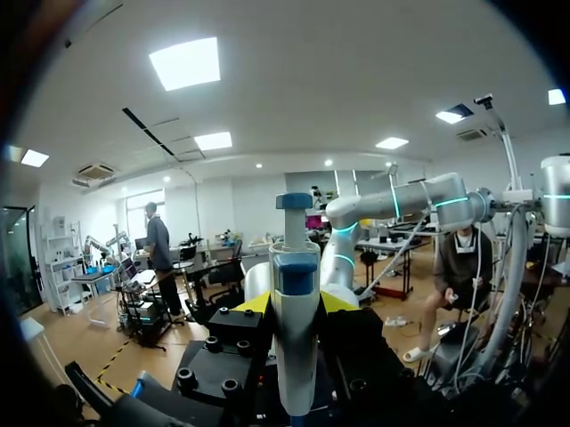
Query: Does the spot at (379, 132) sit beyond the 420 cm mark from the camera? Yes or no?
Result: no
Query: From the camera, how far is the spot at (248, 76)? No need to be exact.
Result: 141 cm
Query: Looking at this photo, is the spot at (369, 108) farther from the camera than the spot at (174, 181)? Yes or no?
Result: no
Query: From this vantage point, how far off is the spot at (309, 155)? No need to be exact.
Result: 412 cm
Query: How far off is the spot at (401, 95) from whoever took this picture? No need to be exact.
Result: 178 cm
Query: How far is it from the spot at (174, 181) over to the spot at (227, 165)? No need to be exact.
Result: 166 cm
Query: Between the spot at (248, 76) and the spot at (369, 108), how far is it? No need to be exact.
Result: 178 cm
